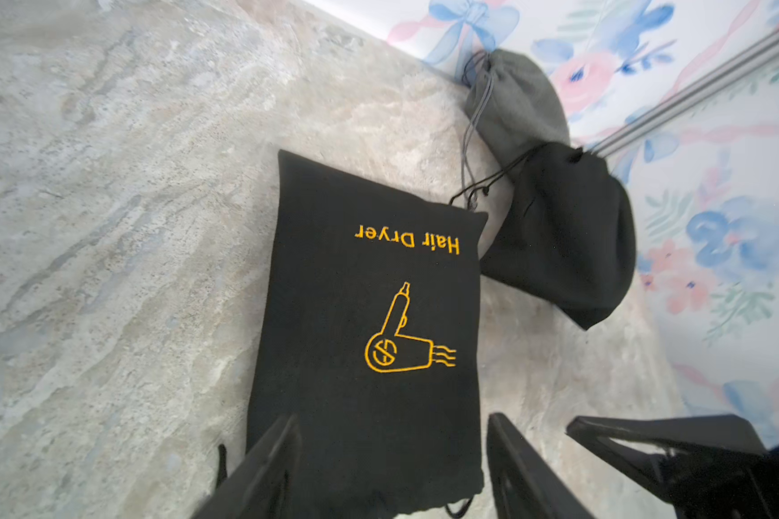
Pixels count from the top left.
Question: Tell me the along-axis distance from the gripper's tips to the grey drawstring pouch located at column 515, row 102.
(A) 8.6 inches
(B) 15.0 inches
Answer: (B)

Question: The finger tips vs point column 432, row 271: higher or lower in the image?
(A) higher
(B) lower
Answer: (B)

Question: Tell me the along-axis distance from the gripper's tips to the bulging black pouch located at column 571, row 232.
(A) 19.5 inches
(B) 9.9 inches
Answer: (B)

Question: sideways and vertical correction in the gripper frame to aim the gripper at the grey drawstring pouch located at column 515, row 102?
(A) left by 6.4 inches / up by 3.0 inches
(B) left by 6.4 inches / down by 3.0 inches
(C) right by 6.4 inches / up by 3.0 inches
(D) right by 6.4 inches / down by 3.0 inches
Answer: (C)

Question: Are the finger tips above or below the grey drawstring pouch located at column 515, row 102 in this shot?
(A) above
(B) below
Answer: (B)

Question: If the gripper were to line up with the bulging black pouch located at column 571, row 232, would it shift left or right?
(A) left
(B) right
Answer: (B)

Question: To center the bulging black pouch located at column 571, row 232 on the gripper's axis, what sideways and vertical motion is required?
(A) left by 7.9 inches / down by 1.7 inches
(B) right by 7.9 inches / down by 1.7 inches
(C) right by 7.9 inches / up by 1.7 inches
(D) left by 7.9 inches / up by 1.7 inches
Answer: (B)

